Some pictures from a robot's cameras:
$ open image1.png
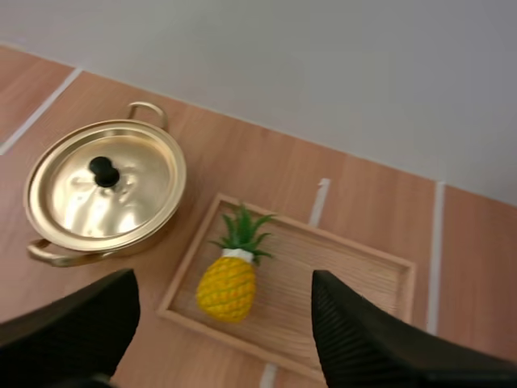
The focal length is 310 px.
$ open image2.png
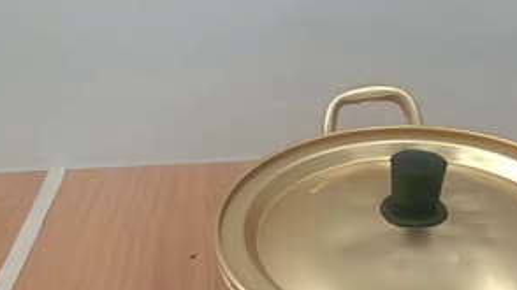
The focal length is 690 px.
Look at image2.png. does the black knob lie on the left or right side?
right
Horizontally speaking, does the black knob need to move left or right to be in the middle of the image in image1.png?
right
